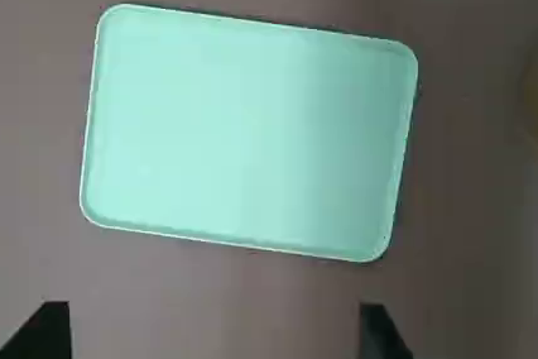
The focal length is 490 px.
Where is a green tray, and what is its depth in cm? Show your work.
Pixel: (245, 133)
Opposite edges: (88, 111), (403, 155)
Apparent size = √((403 − 88)² + (155 − 111)²) = 318 px
Real size ≈ 38.6 cm
Distance = focal length × real size ÷ apparent size = 490 × 38.6 ÷ 318 = 59.5 cm
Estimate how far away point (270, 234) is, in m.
0.606
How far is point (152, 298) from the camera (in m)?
0.616
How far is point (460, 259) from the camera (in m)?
0.607
